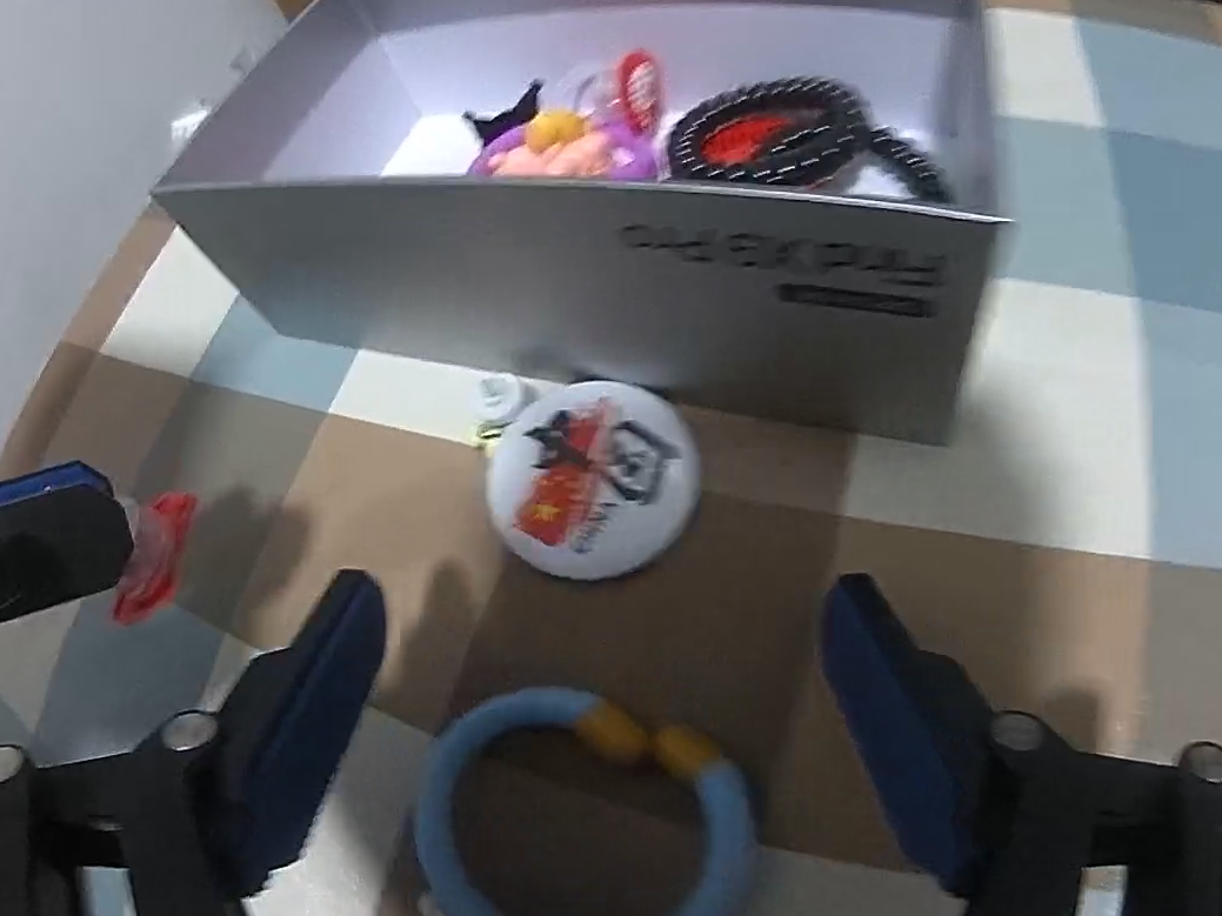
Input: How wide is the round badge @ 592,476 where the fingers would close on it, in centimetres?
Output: roughly 4.3 cm
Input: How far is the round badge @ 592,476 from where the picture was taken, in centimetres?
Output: The round badge @ 592,476 sits about 14.0 cm away.
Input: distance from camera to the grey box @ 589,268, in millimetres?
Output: Estimated at 119 mm.
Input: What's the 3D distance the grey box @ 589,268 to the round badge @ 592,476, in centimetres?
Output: I get 4.3 cm.
